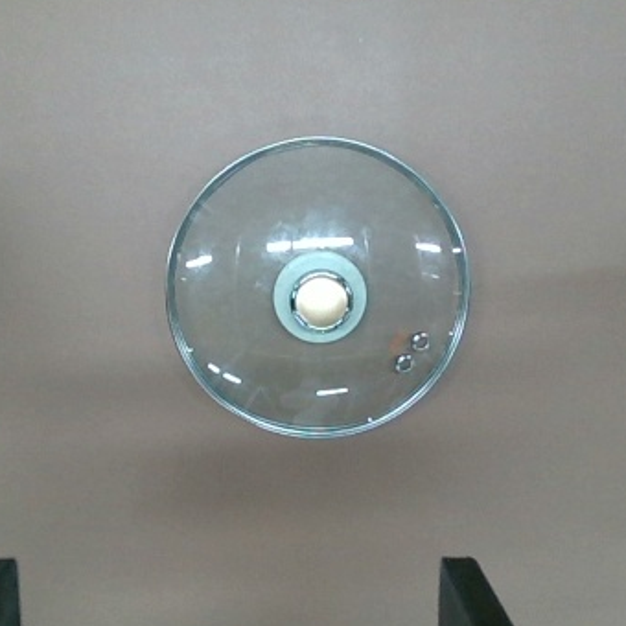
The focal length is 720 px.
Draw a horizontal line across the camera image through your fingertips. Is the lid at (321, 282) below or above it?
above
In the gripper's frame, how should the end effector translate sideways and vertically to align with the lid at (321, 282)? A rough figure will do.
right by 0.04 meters and up by 0.05 meters
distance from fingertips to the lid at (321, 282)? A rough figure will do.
around 0.37 meters
